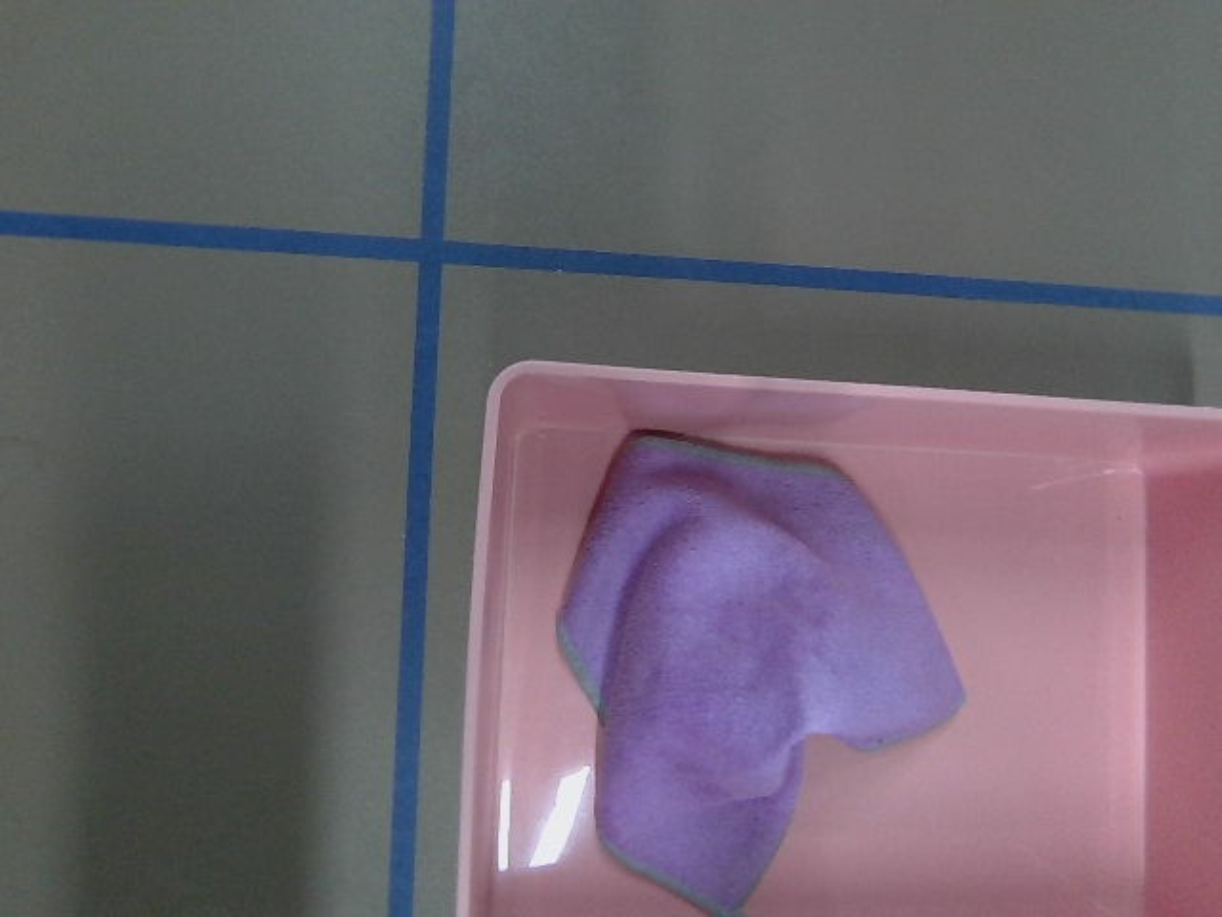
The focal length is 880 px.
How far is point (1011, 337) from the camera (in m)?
0.42
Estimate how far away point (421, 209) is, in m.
0.38
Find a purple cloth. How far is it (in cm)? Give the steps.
Pixel: (745, 669)
Opposite edges: (596, 757), (870, 505)
Span in pixels = √((870 - 596)² + (757 - 505)²) = 372 px
True span ≈ 15.8 cm
Distance from the camera = focal length · true span / span in pixels = 880 · 15.8 / 372 = 37.4 cm
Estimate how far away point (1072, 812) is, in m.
0.40
